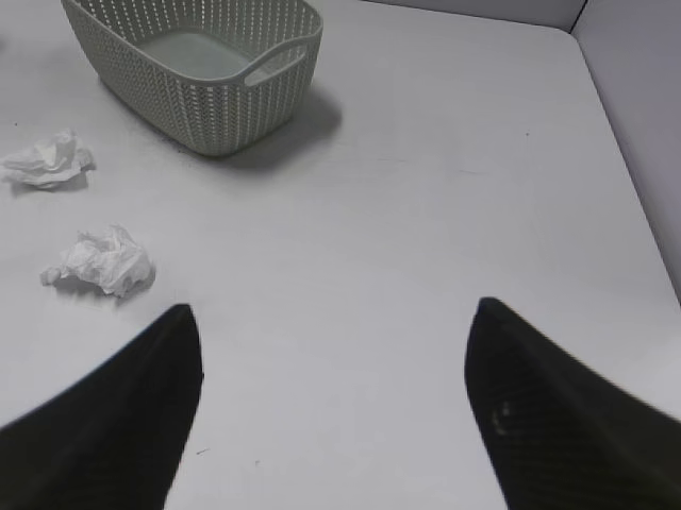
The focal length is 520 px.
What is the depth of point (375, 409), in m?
0.33
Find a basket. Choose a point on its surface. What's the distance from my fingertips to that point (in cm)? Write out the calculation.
Where the fingertips would meet: at (337, 345), depth ≈ 12.1 cm
Basket: at (202, 91), depth ≈ 37.2 cm
Ahead = object depth - fingertip depth = 37.2 - 12.1 = 25.1 cm
Right of the fingertips ≈ -9.8 cm
Down from the fingertips ≈ -12.8 cm
Straight-line distance = √(ahead² + right² + down²) = √(25.1² + (-9.8)² + (-12.8)²) = 29.8 cm
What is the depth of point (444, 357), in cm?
35.2
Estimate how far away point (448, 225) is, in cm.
42.4
